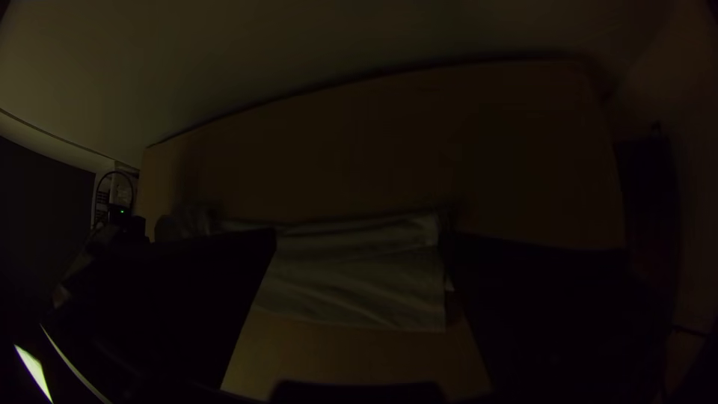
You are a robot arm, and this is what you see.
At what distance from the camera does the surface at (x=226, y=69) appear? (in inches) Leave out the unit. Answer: 15.9
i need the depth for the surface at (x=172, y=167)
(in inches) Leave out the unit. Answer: 21.9
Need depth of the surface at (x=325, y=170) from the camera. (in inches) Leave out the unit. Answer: 15.5
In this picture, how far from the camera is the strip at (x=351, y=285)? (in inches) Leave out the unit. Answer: 13.1
